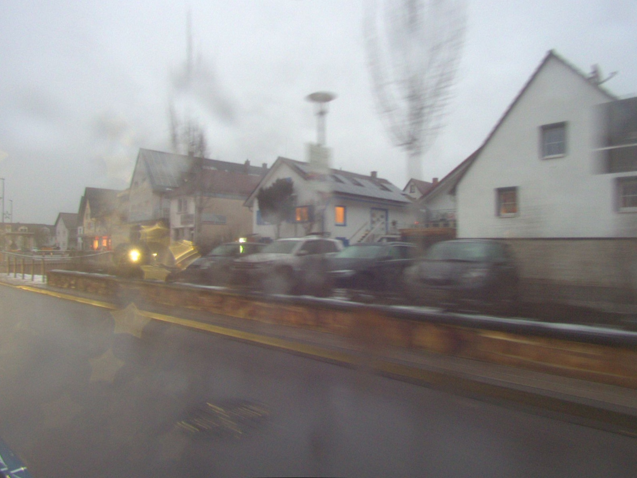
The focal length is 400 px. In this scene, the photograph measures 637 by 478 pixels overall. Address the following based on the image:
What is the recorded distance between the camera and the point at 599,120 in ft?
18.4

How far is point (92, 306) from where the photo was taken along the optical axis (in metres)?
9.56

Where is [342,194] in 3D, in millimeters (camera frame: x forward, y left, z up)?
(28361, -1707, 3049)

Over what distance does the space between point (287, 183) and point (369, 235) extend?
6941 millimetres

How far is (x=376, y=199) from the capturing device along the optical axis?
31328 millimetres

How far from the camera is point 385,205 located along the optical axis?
103 feet

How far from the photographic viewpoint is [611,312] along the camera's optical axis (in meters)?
4.58

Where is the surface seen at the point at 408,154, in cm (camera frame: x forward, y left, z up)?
(611, -136, 125)

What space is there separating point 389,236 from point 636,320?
1136 inches

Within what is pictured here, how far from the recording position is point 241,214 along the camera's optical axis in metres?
40.4

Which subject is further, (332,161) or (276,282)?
(332,161)

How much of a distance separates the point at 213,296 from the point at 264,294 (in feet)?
4.07

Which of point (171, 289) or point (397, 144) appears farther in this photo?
point (171, 289)

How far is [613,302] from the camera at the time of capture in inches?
175

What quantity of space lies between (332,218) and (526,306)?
23468mm

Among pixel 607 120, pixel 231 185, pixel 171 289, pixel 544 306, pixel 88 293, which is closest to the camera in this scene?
pixel 544 306

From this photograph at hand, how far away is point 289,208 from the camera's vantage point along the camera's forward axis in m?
27.9

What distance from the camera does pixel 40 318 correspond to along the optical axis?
26.4ft

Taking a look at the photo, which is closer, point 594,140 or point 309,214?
point 594,140

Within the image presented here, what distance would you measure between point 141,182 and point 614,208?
44819 mm

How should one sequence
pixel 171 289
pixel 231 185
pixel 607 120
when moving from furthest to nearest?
pixel 231 185
pixel 171 289
pixel 607 120

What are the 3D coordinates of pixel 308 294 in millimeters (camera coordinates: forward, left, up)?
(6622, 165, -890)

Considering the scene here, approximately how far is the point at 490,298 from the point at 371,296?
1.72 m
